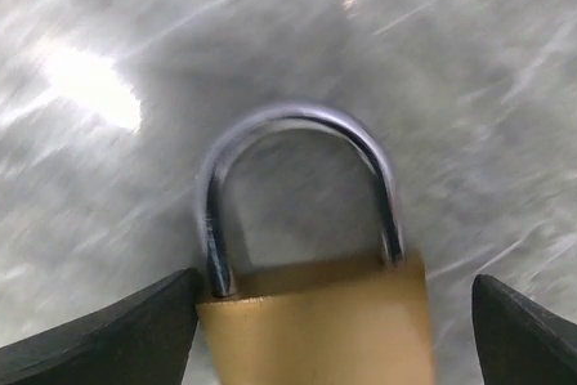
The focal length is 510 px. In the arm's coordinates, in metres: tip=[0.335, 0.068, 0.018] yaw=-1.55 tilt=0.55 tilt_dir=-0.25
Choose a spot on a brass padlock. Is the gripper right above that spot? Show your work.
Brass padlock: pixel (318, 349)
Spot straight below the gripper: (335, 283)
Gap right in the picture: about -0.005 m
Gap up in the picture: about -0.018 m
Picture right, in the arm's axes = (cos(yaw), sin(yaw)) = (cos(-1.55), sin(-1.55)) = (0.021, -1.000)
Picture up, in the arm's axes = (-sin(yaw), cos(yaw)) = (1.000, 0.021)
Move = gap right * picture right + gap up * picture up = -0.005 * (0.021, -1.000) + (-0.018) * (1.000, 0.021) = (-0.018, 0.005) m
New position = tip + move = (0.335, 0.068) + (-0.018, 0.005) = (0.317, 0.073) m
Distance to move = sqrt((-0.018)^2 + 0.005^2) = 0.019 m
Lined up (within 0.02 m)? 0.019 < 0.02, so yes
